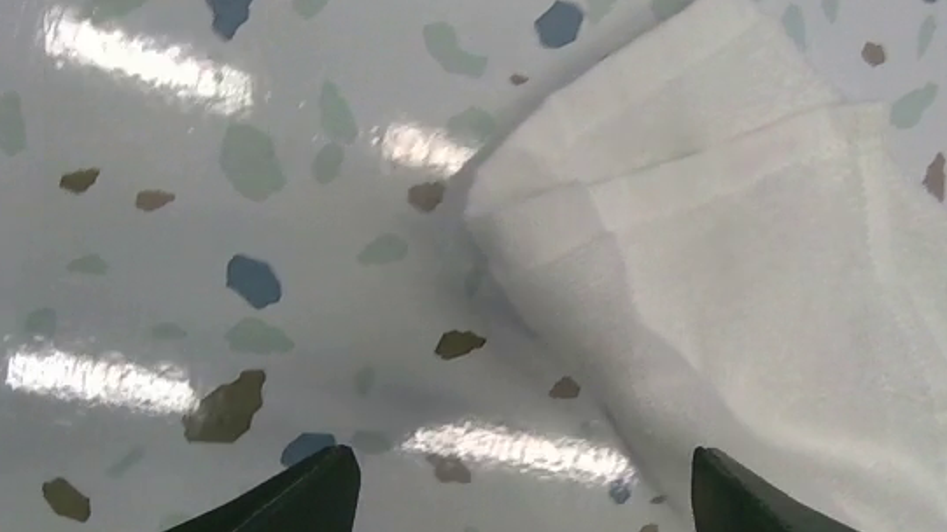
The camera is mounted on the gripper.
<question>Tell me whether the white towel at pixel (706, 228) sits left of the fingers. Return JSON.</question>
<answer>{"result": false}</answer>
<question>How far in front of the tool tip does the white towel sit along the gripper's axis, ignoring sideways offset? Report lengths in mm. Return JSON.</question>
<answer>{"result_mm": 92}</answer>
